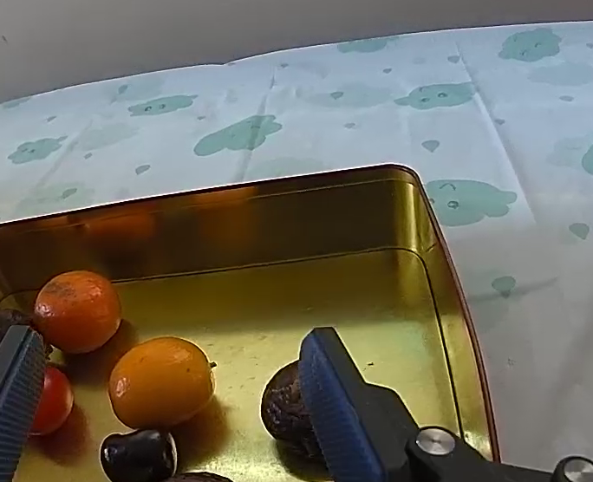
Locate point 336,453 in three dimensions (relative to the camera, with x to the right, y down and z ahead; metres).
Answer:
(0.009, 0.040, 0.095)

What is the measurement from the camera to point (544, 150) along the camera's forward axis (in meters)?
0.305

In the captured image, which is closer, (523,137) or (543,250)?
(543,250)

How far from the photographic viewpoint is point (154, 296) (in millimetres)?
262

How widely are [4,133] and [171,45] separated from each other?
0.249m

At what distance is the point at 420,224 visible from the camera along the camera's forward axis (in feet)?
0.744

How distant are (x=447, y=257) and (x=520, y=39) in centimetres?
35.5

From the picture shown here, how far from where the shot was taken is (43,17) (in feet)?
2.083

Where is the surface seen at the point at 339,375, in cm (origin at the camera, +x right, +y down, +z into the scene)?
(0.9, 2.6, 10.3)

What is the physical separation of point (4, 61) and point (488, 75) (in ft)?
2.214

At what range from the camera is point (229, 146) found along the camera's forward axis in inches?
15.01

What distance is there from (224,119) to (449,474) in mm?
376

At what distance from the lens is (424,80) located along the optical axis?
411mm

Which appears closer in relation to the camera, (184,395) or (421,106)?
(184,395)

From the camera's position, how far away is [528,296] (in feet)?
0.729

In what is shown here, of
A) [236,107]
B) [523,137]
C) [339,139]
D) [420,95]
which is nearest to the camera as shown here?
[523,137]

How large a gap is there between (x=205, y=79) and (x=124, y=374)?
1.222 ft

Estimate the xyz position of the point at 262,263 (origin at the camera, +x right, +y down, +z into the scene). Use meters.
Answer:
(-0.017, 0.011, 0.265)

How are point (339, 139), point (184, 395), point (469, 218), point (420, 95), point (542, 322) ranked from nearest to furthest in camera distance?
point (184, 395) < point (542, 322) < point (469, 218) < point (339, 139) < point (420, 95)

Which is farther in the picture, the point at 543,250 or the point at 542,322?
the point at 543,250

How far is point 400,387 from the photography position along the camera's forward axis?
0.660ft

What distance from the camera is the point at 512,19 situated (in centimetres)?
55.7

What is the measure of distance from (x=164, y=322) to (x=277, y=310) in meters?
0.055
